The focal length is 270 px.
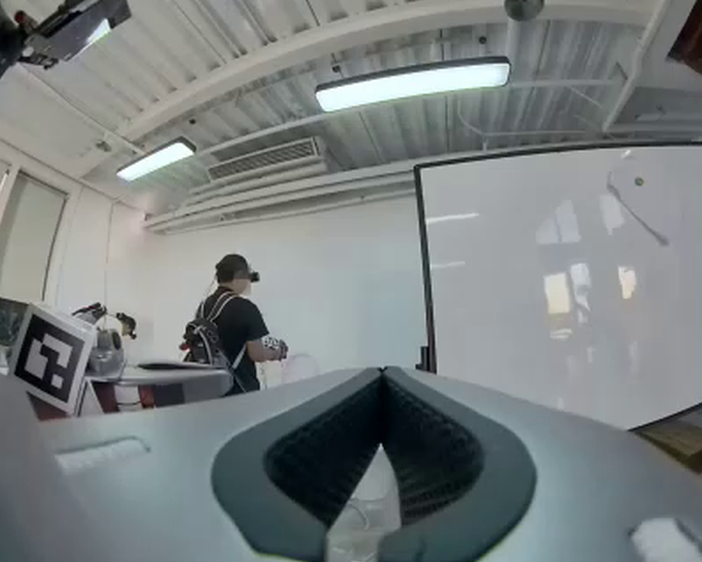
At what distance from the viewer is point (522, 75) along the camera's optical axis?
4.249ft

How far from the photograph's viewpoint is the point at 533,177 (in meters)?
0.658

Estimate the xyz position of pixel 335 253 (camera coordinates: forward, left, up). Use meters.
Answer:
(2.725, 0.165, 0.278)

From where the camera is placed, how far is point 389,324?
94.97 inches

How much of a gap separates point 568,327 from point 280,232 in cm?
288.5

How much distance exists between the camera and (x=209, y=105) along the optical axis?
1.768 metres

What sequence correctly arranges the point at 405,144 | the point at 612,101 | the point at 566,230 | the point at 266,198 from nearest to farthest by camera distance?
the point at 566,230 → the point at 612,101 → the point at 405,144 → the point at 266,198

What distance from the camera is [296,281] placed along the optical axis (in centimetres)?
280.4

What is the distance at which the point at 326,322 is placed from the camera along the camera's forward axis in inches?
102.50

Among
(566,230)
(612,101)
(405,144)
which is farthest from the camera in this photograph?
(405,144)

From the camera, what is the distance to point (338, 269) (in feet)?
8.786

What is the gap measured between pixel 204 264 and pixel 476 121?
11.645 ft

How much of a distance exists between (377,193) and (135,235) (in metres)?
3.690

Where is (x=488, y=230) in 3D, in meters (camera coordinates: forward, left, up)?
(0.693, -0.396, 0.138)

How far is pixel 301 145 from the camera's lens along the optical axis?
2.090 meters

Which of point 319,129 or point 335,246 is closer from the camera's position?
point 319,129

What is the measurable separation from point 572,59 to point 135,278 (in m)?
5.540

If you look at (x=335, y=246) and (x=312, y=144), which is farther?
(x=335, y=246)

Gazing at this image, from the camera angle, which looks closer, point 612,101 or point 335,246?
point 612,101

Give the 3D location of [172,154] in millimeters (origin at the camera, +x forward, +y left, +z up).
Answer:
(1965, 1589, 1034)

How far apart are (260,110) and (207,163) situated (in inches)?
43.95

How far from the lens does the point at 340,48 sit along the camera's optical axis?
3.795 ft

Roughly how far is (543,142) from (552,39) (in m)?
1.105
